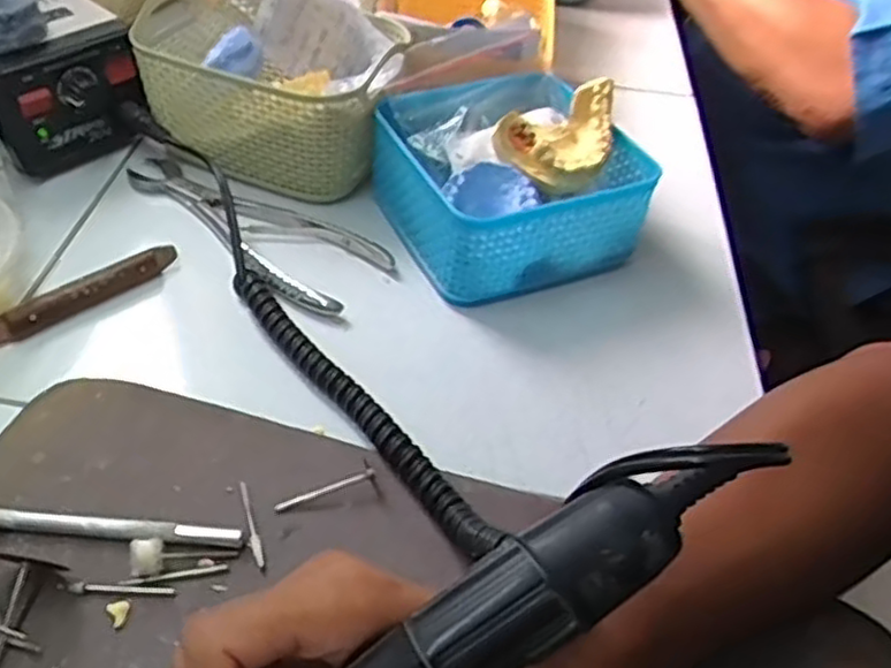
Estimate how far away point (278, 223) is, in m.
0.481
